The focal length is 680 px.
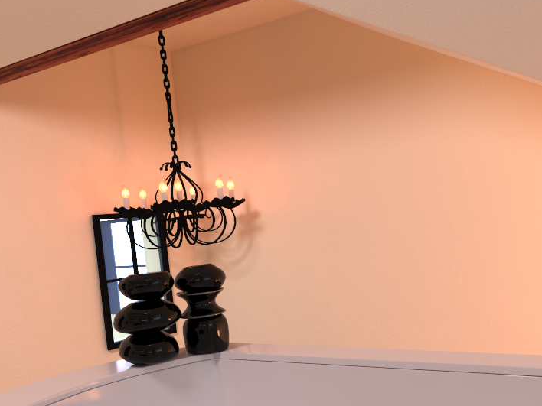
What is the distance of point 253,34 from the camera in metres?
3.39

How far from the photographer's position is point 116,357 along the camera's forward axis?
10.4 ft

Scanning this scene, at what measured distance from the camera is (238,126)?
346cm

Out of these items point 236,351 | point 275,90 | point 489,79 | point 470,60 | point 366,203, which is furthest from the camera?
point 275,90

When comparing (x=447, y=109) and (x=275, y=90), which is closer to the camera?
(x=447, y=109)

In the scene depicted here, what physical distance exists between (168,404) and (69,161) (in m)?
1.85

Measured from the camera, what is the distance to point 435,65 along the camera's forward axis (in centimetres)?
285

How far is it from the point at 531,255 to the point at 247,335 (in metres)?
1.50

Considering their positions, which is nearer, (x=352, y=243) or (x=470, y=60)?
(x=470, y=60)

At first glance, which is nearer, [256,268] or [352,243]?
[352,243]

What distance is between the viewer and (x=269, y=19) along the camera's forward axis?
3.31 metres

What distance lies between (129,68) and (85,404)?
94.6 inches

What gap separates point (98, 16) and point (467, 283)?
1772 millimetres

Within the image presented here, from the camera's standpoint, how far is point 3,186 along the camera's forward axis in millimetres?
2793

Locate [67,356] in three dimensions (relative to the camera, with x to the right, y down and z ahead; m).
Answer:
(-0.90, 0.68, 2.96)

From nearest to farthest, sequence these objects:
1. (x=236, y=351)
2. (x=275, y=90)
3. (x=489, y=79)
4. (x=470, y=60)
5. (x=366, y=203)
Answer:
1. (x=236, y=351)
2. (x=470, y=60)
3. (x=489, y=79)
4. (x=366, y=203)
5. (x=275, y=90)

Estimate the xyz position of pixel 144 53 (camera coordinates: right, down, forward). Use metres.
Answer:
(-0.66, -0.78, 3.56)

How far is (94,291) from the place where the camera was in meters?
3.11

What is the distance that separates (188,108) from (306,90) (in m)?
0.75

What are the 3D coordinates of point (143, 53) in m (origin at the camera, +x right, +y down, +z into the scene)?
(-0.66, -0.78, 3.56)

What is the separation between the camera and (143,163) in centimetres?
345

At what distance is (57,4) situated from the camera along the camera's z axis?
1976 mm

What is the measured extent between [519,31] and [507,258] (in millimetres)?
1367
